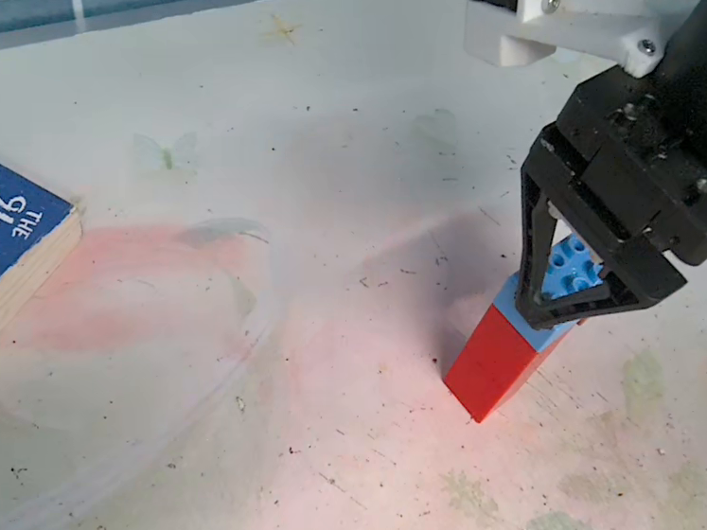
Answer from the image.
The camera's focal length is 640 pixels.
> If I'm looking through this camera, how far away is the point at x=238, y=245, in centimeters?
38.6
> Between the point at x=107, y=477 and the point at x=599, y=203, which is at greater depth?
point at x=107, y=477
> Depth of the point at x=517, y=380 from the viewer, in centimeters?
31.9
